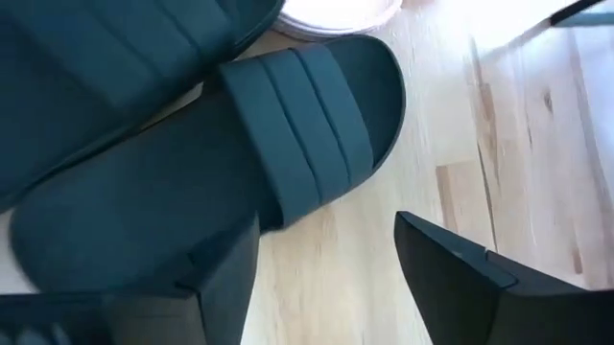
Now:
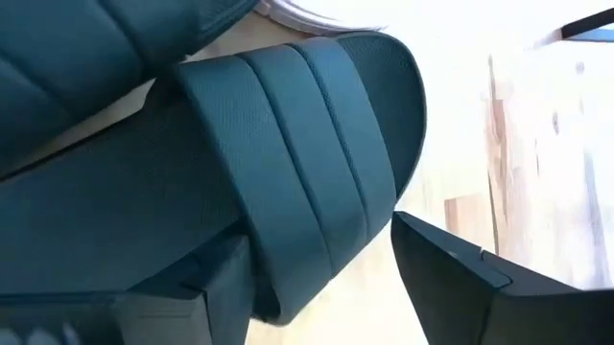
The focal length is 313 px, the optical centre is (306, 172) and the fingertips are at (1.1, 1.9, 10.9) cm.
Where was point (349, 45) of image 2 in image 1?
[335, 48]
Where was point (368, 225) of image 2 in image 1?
[349, 176]
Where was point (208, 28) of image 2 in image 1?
[239, 42]
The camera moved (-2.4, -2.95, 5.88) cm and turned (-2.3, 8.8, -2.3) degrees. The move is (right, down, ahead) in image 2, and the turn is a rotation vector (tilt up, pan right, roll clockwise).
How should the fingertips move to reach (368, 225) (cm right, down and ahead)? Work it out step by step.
In image 1: (349, 176)
Lens distortion: small
Without the rotation = (349, 176) rotated by (2.3, -8.8, 2.3) degrees = (301, 164)
Parallax in x = 301 - 368 = -67 px
Pixels from centre = 301 - 306 = -5 px
Depth = (focal length × move right - pixels from centre × move ahead) / parallax = (313 × (-2.4) - (-5) × 5.88) / (-67) = (-751.2 - (-29.4)) / (-67) = -721.8 / (-67) = 10.8 cm
Right of the camera = (x - centre x) × depth / focal length = (368 - 306) × 10.8 / 313 = 2.1 cm
Down from the camera = (y - centre y) × depth / focal length = (225 - 172) × 10.8 / 313 = 1.8 cm
From the fingertips = (right, down, depth) - fingertips = (2.1, 1.8, 10.8) - (1.1, 1.9, 10.9) = (1.0, -0.1, -0.1) cm
If I closed now, would that point be between the fingertips? yes
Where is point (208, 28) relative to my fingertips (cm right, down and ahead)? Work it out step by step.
In image 1: (239, 42)
Lens distortion: small, but the point shifts too little to triangulate reliably
Depth by eye ≈ 10.0 cm
Right of the camera = (x - centre x) × depth / focal length = (208 - 306) × 10.0 / 313 = -3.1 cm
Down from the camera = (y - centre y) × depth / focal length = (28 - 172) × 10.0 / 313 = -4.6 cm
From the fingertips = (right, down, depth) - fingertips = (-3.1, -4.6, 10.0) - (1.1, 1.9, 10.9) = (-4.2, -6.5, -0.9) cm
If I closed now, would that point be between the fingertips? no
